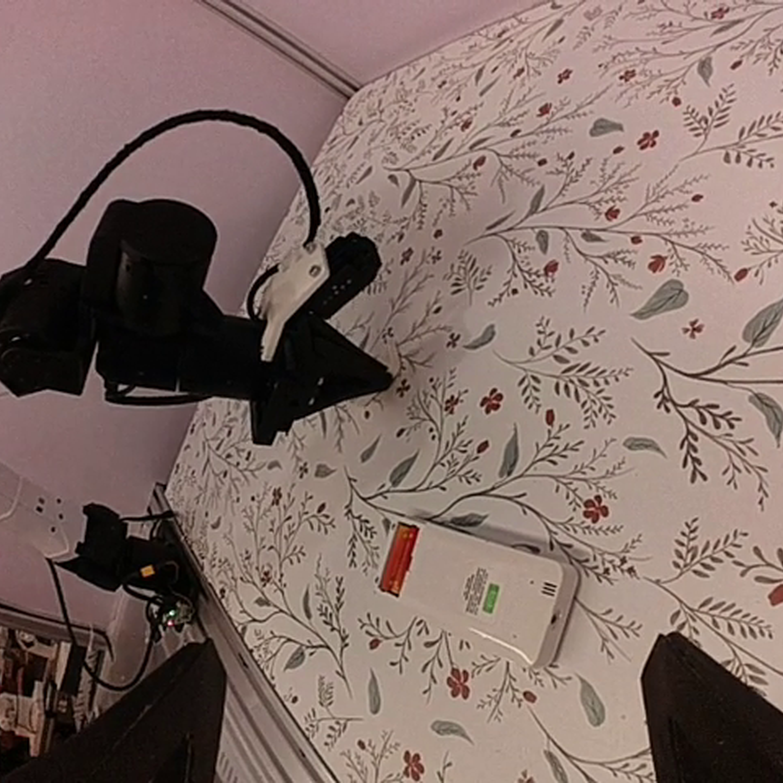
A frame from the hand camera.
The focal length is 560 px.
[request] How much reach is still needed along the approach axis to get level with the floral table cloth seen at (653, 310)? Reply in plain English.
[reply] In the pointing direction, the distance still to close between the jaws and the floral table cloth seen at (653, 310) is 20.5 centimeters.
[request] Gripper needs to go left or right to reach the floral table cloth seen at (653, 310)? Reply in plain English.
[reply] Measured against the claw, the floral table cloth seen at (653, 310) lies right.
